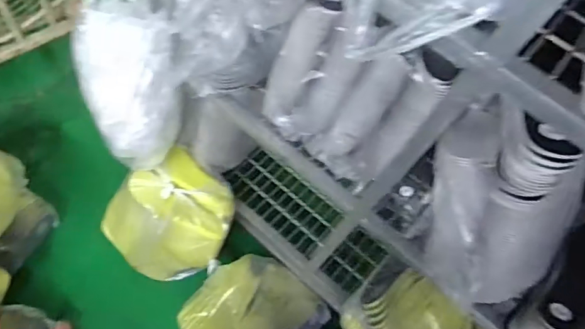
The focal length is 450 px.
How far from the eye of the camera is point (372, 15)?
484mm

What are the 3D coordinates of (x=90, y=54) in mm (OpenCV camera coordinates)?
(-410, -222, 869)

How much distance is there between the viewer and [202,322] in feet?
3.54

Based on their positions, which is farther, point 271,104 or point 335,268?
point 335,268

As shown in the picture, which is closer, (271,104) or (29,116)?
(271,104)

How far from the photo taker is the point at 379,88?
27.41 inches

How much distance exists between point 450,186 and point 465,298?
187 millimetres

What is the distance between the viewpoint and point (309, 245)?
118.9 centimetres

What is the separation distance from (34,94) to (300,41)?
3.778ft

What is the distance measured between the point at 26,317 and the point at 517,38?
3.662 ft

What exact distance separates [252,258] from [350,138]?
1.716 ft

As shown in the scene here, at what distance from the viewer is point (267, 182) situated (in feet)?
4.08

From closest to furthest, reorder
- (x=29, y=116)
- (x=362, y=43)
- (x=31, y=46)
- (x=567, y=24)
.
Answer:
1. (x=362, y=43)
2. (x=567, y=24)
3. (x=31, y=46)
4. (x=29, y=116)

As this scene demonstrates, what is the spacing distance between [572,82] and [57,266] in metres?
1.49

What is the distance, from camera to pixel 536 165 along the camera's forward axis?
53.8 cm

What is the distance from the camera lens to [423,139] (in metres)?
0.59

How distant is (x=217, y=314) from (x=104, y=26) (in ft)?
2.33

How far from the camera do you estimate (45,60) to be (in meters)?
1.44

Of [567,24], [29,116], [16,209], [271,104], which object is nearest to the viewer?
[567,24]

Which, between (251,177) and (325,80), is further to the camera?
(251,177)

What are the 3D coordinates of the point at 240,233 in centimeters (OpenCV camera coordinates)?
(-15.3, 20.1, 126.8)

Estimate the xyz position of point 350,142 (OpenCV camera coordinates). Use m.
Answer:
(0.092, -0.034, 0.793)

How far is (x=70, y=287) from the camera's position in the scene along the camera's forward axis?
141.5 centimetres
